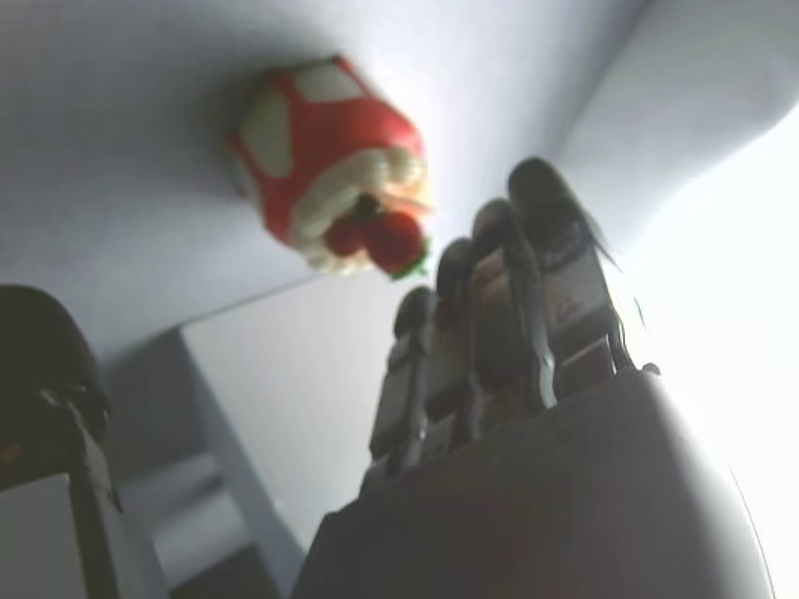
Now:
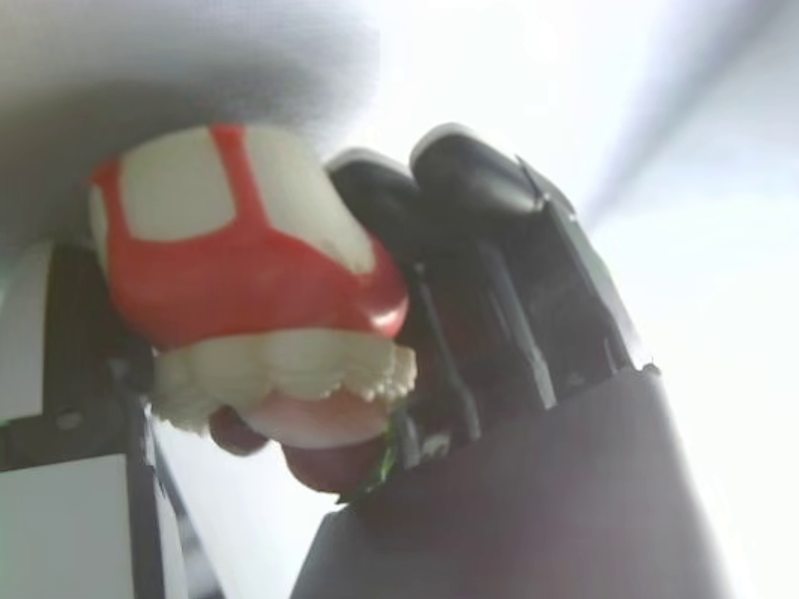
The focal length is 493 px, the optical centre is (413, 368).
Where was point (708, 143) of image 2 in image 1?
[620, 89]
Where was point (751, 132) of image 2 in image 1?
[651, 76]
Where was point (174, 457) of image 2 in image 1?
[196, 344]
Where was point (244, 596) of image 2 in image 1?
[260, 445]
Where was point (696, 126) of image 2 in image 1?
[611, 77]
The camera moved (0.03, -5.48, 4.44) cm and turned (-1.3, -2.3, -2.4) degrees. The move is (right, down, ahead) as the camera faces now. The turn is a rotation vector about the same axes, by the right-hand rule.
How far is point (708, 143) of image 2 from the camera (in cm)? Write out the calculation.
In image 1: (620, 89)
Lens distortion: small
With the camera's turn undone = (620, 89) rotated by (1.3, 2.3, 2.4) degrees = (659, 78)
Disparity in y = 78 - 143 = -65 px
Pixels from centre = 78 - 368 = -290 px
Depth = (focal length · move down - pixels from centre · move ahead) / disparity = (493 · (-5.48) - (-290) · 4.44) / (-65) = (-2701.64 - (-1287.6)) / (-65) = -1414.04 / (-65) = 21.8 cm
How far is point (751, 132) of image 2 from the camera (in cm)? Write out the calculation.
In image 1: (651, 76)
Lens distortion: small
With the camera's turn undone = (651, 76) rotated by (1.3, 2.3, 2.4) degrees = (692, 65)
Disparity in y = 65 - 132 = -67 px
Pixels from centre = 65 - 368 = -303 px
Depth = (focal length · move down - pixels from centre · move ahead) / disparity = (493 · (-5.48) - (-303) · 4.44) / (-67) = (-2701.64 - (-1345.32)) / (-67) = -1356.32 / (-67) = 20.2 cm
